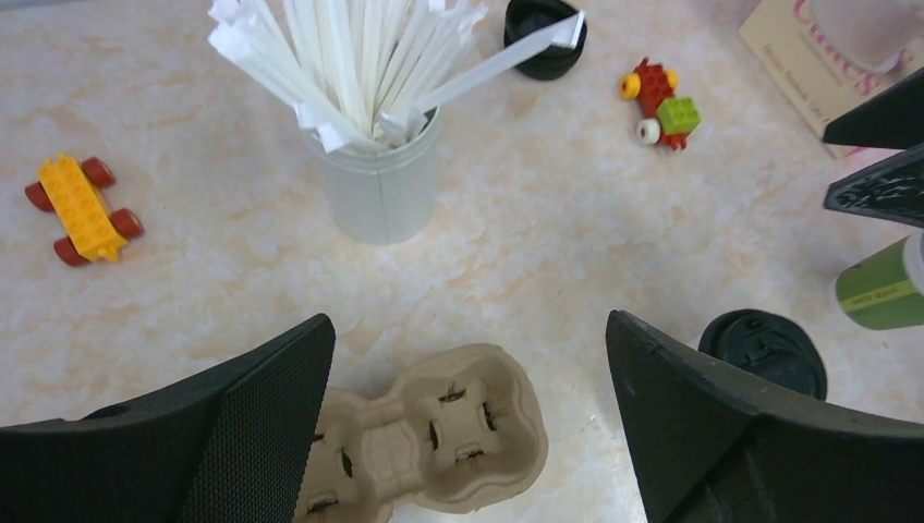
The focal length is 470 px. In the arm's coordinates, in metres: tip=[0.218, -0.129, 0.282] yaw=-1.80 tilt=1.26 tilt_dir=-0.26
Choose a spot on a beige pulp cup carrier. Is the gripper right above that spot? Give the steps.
Beige pulp cup carrier: at (452, 429)
Going straight down, the gripper lands at: (441, 400)
Error right in the image ≈ 0.009 m
Error up in the image ≈ -0.021 m
Image right, in the arm's axes = (cos(yaw), sin(yaw)) = (cos(-1.80), sin(-1.80)) = (-0.227, -0.974)
Image up, in the arm's axes = (-sin(yaw), cos(yaw)) = (0.974, -0.227)
Move = error right · image right + error up · image up = 0.009 · (-0.227, -0.974) + (-0.021) · (0.974, -0.227) = (-0.022, -0.004) m
Goal = tip + move = (0.218, -0.129) + (-0.022, -0.004) = (0.196, -0.133) m
Length of the move = √((-0.022)² + (-0.004)²) = 0.022 m
Lined up (within 0.02 m)? 0.022 ≥ 0.02, so no
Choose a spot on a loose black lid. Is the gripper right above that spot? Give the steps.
Loose black lid: at (548, 65)
Going straight down, the gripper lands at: (441, 400)
Error right in the image ≈ 0.109 m
Error up in the image ≈ 0.359 m
Image right, in the arm's axes = (cos(yaw), sin(yaw)) = (cos(-1.80), sin(-1.80)) = (-0.227, -0.974)
Image up, in the arm's axes = (-sin(yaw), cos(yaw)) = (0.974, -0.227)
Move = error right · image right + error up · image up = 0.109 · (-0.227, -0.974) + 0.359 · (0.974, -0.227) = (0.325, -0.188) m
Goal = tip + move = (0.218, -0.129) + (0.325, -0.188) = (0.543, -0.317) m
Length of the move = √(0.325² + (-0.188)²) = 0.375 m
Lined up (within 0.02 m)? 0.375 ≥ 0.02, so no
